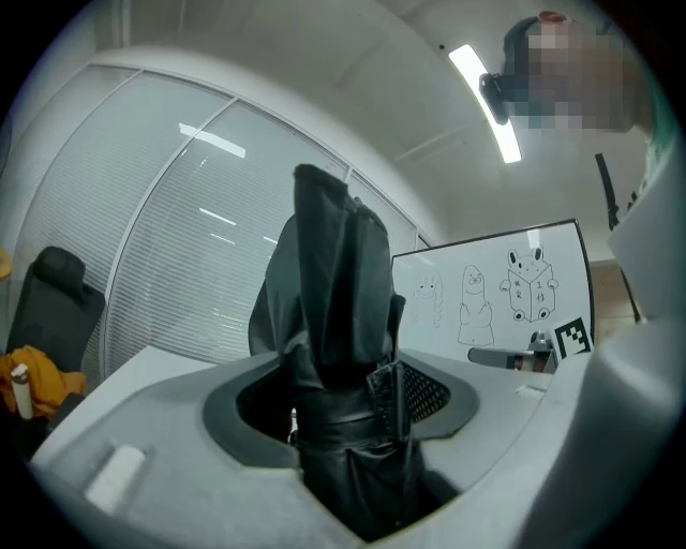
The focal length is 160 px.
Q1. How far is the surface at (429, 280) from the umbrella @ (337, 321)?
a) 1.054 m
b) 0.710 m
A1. a

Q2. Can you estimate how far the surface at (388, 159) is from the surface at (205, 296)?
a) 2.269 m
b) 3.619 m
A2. a

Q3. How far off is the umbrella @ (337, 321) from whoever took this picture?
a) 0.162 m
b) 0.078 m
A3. b

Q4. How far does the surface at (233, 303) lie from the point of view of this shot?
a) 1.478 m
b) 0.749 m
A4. b

